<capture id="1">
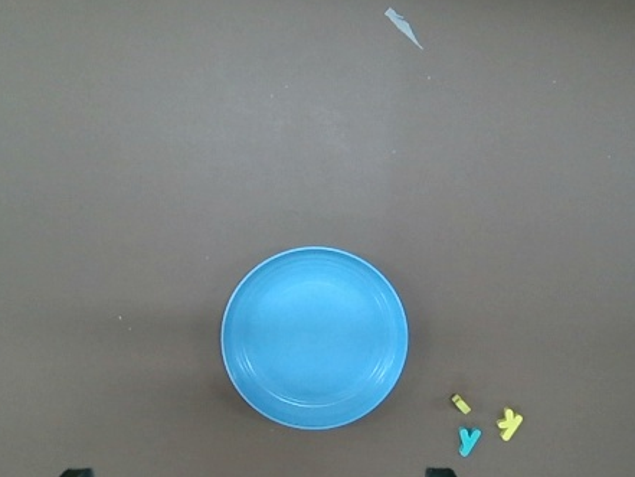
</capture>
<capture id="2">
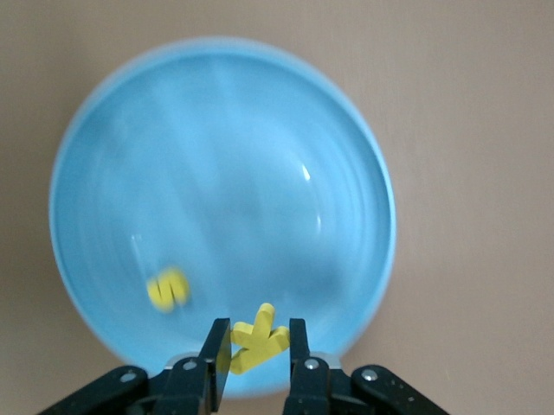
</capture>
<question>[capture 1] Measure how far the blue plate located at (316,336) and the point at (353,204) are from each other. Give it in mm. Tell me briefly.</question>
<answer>Just about 149 millimeters.</answer>
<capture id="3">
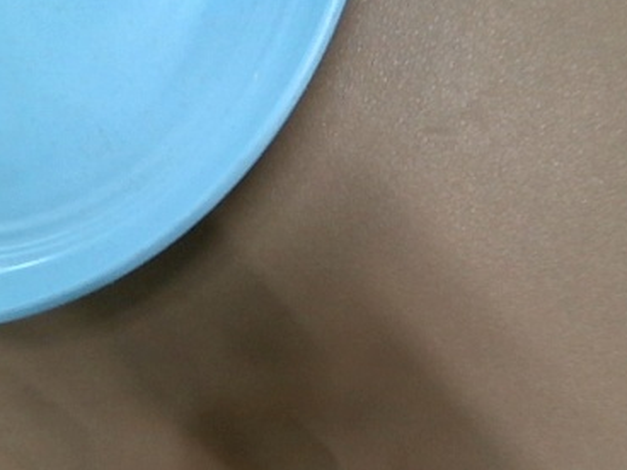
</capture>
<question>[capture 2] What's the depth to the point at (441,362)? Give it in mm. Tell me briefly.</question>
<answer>The point at (441,362) sits about 212 millimeters away.</answer>
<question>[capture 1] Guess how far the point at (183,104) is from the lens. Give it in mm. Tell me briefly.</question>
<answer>Somewhere near 591 millimeters.</answer>
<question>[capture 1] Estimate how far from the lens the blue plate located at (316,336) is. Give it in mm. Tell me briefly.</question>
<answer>I'd say 605 millimeters.</answer>
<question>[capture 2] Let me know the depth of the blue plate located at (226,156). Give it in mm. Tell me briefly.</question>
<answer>202 millimeters.</answer>
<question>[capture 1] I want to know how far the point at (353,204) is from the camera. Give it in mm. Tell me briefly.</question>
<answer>Approximately 607 millimeters.</answer>
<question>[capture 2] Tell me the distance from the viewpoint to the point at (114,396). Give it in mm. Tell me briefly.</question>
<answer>Somewhere near 98 millimeters.</answer>
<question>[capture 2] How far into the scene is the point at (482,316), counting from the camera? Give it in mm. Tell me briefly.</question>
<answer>It's 206 millimeters away.</answer>
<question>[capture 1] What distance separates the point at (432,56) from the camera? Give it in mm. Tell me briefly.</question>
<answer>About 604 millimeters.</answer>
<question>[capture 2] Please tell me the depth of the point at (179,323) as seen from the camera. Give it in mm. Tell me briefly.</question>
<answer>Somewhere near 217 millimeters.</answer>
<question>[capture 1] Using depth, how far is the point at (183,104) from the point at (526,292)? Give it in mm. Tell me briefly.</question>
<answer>Roughly 424 millimeters in a straight line.</answer>
